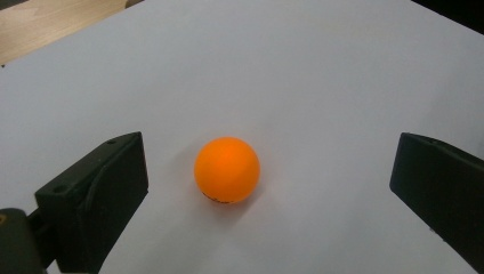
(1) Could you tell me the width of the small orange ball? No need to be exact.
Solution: Around 4 cm across.
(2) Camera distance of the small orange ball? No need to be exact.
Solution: I'd estimate 14 cm.
